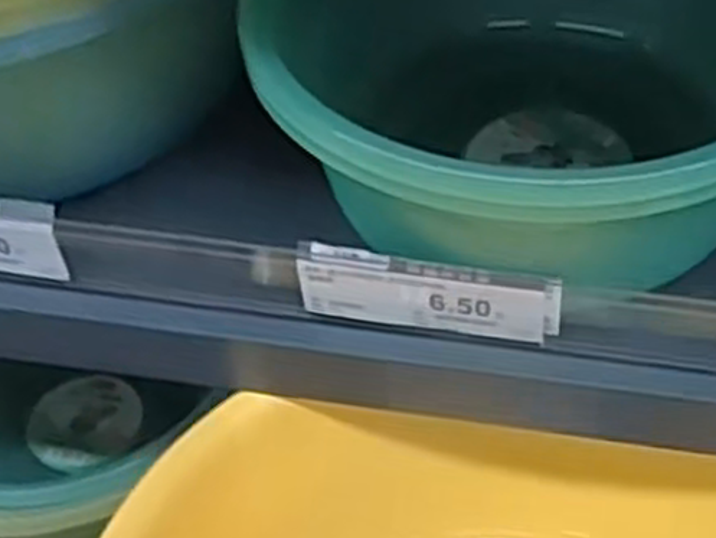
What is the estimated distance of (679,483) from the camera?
486 mm

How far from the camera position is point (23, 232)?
18.72 inches

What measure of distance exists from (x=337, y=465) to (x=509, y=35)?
21.7 centimetres

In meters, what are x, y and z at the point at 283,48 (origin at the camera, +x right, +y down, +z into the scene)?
(-0.030, -0.093, 0.463)

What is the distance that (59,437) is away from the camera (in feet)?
2.572

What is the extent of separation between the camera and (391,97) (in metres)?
0.496

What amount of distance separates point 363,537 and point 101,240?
0.178m

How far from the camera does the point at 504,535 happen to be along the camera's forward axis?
1.667ft

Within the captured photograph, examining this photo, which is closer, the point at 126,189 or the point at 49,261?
the point at 49,261

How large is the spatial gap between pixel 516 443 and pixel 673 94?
0.621 feet

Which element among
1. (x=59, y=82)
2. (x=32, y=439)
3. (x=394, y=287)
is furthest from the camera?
(x=32, y=439)

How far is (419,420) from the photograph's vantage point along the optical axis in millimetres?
508

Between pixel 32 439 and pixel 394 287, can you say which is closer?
pixel 394 287

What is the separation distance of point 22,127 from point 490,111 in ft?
0.684

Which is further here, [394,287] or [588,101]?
[588,101]

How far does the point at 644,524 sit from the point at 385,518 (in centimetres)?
12.3

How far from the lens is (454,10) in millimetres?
492

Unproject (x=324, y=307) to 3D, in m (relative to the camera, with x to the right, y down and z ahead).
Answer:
(-0.013, 0.016, 0.451)

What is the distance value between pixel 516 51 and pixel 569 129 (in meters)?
0.045

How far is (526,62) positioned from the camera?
510 millimetres

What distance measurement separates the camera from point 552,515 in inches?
19.88

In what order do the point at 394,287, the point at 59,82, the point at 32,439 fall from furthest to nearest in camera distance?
the point at 32,439 > the point at 59,82 > the point at 394,287

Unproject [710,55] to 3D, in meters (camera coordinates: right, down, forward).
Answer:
(0.165, -0.100, 0.484)
